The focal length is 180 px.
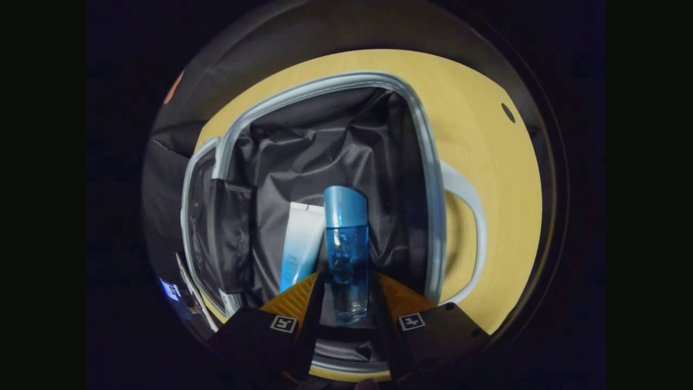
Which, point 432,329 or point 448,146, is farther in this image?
point 448,146

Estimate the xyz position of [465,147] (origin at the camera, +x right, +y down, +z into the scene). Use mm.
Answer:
(165, -101, 190)

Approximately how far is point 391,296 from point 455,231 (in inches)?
5.82

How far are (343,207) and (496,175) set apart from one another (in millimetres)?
227

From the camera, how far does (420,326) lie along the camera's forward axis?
60mm

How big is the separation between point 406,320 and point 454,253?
16.6 cm

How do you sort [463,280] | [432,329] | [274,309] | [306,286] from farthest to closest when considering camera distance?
[463,280], [306,286], [274,309], [432,329]

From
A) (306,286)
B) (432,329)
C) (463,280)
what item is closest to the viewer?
(432,329)

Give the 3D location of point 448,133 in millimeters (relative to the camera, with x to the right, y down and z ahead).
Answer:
(142, -122, 195)

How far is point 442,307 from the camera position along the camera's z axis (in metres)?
0.071

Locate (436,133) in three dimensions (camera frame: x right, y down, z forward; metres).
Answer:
(0.124, -0.120, 0.198)

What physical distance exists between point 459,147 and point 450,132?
0.028 meters

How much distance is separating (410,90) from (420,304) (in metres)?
0.176

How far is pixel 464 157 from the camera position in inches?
7.53

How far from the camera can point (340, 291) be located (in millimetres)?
133

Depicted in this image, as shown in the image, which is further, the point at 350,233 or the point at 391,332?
the point at 350,233

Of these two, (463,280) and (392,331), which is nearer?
(392,331)

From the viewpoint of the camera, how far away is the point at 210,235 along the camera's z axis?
157 millimetres

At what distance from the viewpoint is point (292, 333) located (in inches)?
2.30

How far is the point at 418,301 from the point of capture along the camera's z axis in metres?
0.088

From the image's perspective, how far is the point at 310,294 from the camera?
10.6 cm

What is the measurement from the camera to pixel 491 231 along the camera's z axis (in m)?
0.180

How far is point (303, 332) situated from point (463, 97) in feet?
1.217
